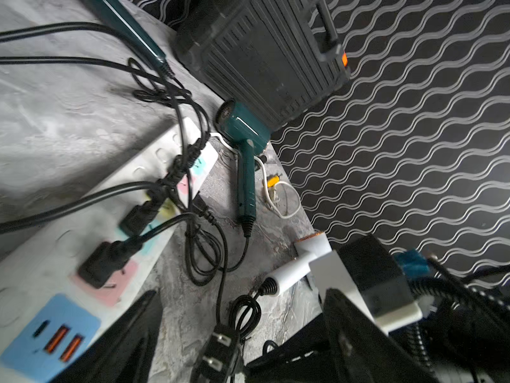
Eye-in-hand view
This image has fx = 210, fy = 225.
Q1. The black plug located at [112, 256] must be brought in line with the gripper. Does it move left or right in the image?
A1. right

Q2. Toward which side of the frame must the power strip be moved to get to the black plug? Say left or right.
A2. right

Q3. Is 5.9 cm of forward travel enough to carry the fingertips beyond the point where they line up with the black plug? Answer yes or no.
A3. yes

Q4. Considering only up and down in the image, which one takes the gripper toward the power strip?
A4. down

